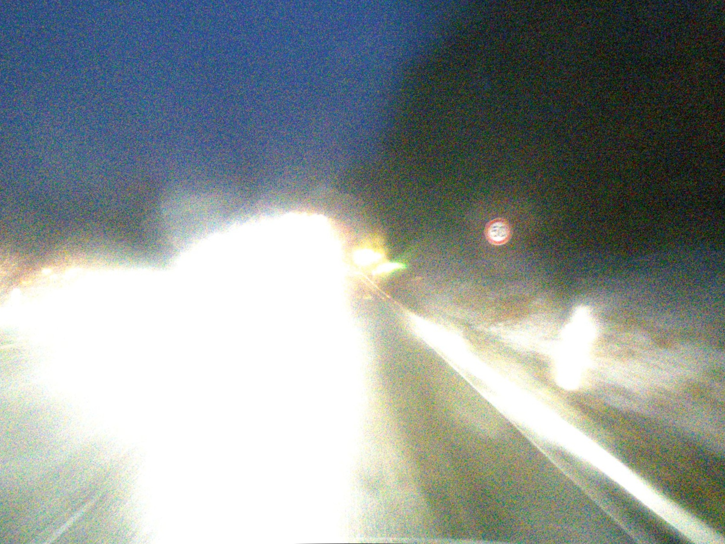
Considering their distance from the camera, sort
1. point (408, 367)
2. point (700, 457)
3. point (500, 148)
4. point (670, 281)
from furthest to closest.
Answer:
1. point (500, 148)
2. point (670, 281)
3. point (408, 367)
4. point (700, 457)

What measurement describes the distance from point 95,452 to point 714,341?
6.99m

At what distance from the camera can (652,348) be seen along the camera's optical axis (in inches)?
373

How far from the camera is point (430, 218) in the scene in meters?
17.4

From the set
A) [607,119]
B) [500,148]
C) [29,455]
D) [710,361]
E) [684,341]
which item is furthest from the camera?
[500,148]

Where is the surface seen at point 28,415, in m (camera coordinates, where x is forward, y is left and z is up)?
(7.28, 3.34, -1.37)

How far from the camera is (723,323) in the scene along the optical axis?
904 centimetres

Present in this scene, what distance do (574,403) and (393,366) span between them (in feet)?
13.9

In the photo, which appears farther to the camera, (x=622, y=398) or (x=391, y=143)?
(x=391, y=143)

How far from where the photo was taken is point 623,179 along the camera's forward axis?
53.6 ft

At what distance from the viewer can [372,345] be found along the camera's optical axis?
14.2m

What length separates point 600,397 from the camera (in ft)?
28.5

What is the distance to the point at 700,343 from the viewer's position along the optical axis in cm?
898

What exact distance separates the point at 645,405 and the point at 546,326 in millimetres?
1704

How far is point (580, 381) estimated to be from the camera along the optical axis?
904 cm

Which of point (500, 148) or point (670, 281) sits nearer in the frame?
point (670, 281)

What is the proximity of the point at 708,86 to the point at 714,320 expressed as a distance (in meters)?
6.17

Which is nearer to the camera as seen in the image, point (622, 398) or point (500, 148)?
point (622, 398)

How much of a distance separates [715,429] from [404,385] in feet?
12.3

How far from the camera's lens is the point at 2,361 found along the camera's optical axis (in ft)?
38.2

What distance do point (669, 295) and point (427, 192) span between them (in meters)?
7.00

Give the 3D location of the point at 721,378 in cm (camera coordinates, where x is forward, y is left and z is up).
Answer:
(747, -364, -103)

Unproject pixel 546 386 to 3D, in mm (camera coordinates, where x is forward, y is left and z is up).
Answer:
(9075, -2272, -1341)
